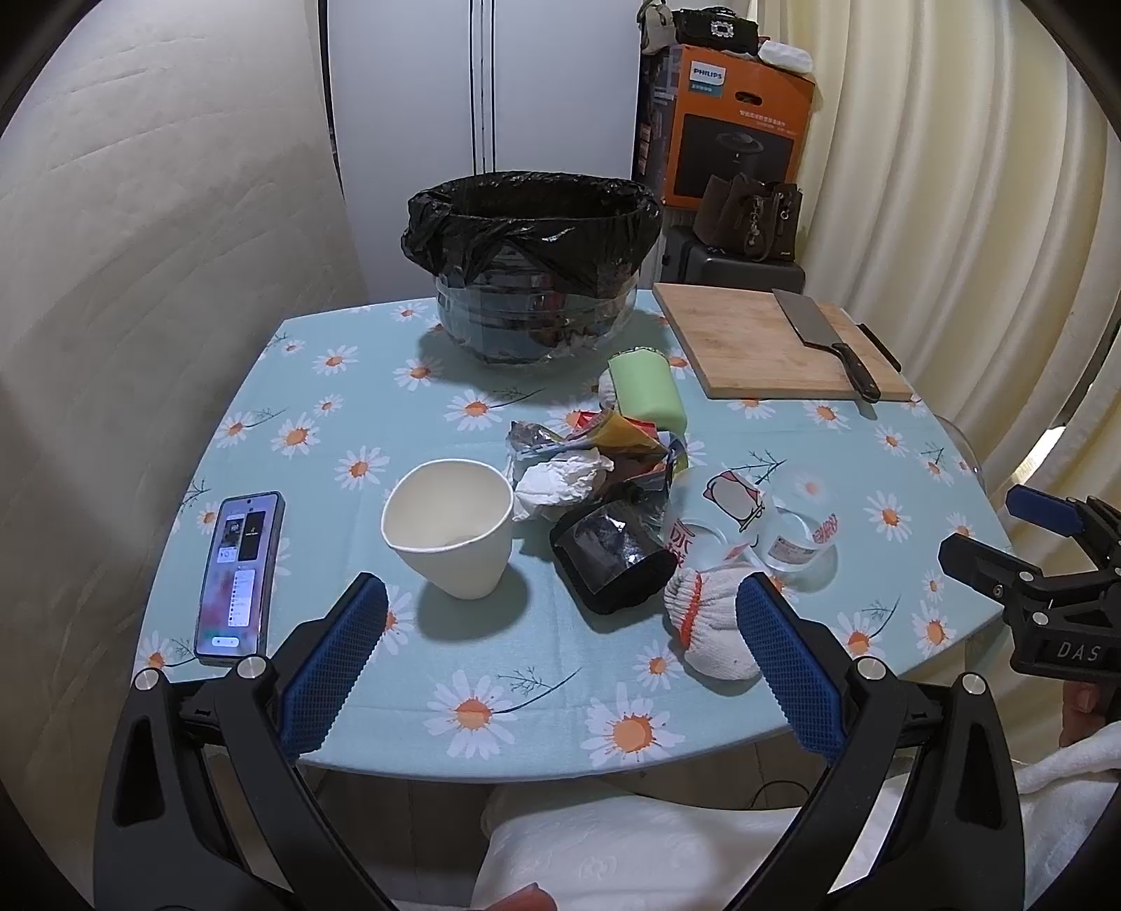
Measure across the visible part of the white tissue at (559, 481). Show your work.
Physical size: about 3.7 cm
Endpoints: (552, 459), (568, 506)
Size in pixels = sqrt((568 - 552)^2 + (506 - 459)^2) = 50 px
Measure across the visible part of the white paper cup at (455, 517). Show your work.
Physical size: about 8.1 cm
Endpoints: (423, 575), (486, 464)
Size in pixels = sqrt((486 - 423)^2 + (575 - 464)^2) = 128 px
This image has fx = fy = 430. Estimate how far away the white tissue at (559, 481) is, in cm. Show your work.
Distance = focal length * physical size / size in pixels = 430 * 3.7 / 50 = 31.8 cm
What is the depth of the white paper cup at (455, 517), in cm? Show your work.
Distance = focal length * physical size / size in pixels = 430 * 8.1 / 128 = 27.2 cm
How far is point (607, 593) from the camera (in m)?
0.267
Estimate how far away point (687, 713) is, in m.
0.245
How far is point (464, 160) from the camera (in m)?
1.139
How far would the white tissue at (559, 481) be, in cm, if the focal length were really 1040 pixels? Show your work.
Distance = focal length * physical size / size in pixels = 1040 * 3.7 / 50 = 77.0 cm
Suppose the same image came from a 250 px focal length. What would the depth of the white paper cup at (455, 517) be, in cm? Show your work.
Distance = focal length * physical size / size in pixels = 250 * 8.1 / 128 = 15.8 cm
